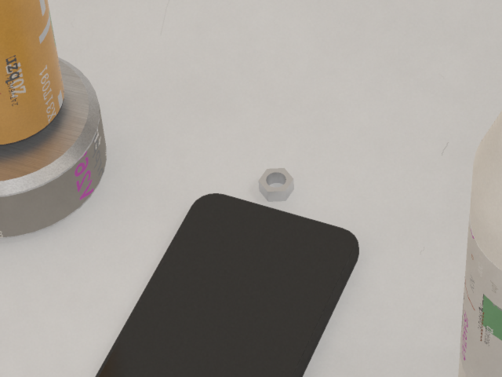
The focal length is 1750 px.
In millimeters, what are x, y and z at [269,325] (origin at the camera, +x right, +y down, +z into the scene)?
(7, 53, 685)

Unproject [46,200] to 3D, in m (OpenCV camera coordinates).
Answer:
(-0.083, 0.005, 0.716)

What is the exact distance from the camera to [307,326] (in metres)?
0.683

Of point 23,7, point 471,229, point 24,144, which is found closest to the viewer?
point 471,229

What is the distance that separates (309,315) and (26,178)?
127mm

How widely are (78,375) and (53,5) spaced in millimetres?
212

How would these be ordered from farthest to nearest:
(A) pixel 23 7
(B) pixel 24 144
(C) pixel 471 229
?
1. (B) pixel 24 144
2. (A) pixel 23 7
3. (C) pixel 471 229

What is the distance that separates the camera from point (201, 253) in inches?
27.95

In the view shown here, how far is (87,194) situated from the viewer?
735 mm

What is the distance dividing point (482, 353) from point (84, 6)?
30.5 centimetres

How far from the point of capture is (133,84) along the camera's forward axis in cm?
78.6

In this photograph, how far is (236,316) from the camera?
2.258 ft

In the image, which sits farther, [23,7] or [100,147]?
[100,147]

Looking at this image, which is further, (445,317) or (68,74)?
(68,74)

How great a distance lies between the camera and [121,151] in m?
0.760

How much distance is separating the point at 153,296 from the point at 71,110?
0.293 ft

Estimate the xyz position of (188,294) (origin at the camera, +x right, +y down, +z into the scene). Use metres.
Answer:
(-0.025, 0.042, 0.697)

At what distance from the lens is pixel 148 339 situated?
0.683m

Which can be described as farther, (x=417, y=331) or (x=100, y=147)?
(x=100, y=147)

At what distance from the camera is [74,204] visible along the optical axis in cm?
73.0

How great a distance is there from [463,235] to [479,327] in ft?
0.422

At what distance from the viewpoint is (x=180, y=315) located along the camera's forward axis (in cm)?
69.0

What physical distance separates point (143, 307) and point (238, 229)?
0.176 ft
